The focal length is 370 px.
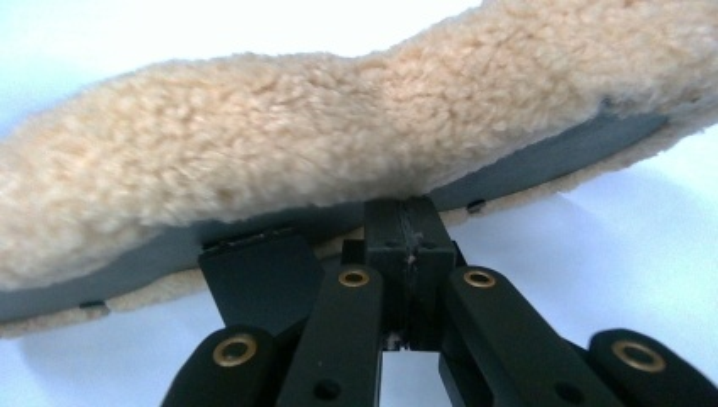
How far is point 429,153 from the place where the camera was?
0.083 m

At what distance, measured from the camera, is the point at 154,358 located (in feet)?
0.531

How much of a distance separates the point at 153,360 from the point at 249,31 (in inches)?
8.87

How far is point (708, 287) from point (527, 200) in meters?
0.082

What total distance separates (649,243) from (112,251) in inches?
8.34

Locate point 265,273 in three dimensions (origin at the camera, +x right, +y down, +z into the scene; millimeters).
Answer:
(-30, 23, 117)

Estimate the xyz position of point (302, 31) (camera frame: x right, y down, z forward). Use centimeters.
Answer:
(-4.1, -12.5, 26.7)

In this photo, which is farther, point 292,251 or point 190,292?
point 190,292

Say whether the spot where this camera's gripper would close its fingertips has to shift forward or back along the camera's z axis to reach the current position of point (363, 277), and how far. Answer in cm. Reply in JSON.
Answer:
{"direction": "back", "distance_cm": 3.9}

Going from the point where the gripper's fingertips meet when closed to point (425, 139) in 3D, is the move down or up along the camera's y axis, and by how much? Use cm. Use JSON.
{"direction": "up", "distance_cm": 2.0}

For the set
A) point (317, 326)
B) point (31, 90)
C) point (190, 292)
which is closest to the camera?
point (317, 326)

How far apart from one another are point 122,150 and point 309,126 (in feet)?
0.115

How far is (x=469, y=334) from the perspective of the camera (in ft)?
0.202

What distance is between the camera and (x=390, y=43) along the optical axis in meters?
0.254

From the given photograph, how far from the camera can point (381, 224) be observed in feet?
0.283

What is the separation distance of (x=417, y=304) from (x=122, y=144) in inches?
2.62

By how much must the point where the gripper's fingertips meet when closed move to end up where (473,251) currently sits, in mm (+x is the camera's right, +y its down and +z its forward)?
(46, 17, 64)

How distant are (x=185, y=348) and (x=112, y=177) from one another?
121mm

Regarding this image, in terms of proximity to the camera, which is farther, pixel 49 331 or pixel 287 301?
pixel 49 331

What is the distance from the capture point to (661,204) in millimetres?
181

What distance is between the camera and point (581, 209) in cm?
18.3

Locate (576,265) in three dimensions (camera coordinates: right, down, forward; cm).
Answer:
(10.1, 2.9, 17.0)

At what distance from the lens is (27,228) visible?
0.231ft

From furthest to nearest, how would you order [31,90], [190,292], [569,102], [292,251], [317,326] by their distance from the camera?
[31,90] → [190,292] → [292,251] → [569,102] → [317,326]

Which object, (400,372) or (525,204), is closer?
(400,372)

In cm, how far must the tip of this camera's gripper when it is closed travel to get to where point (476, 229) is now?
8.5

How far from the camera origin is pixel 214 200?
0.081m
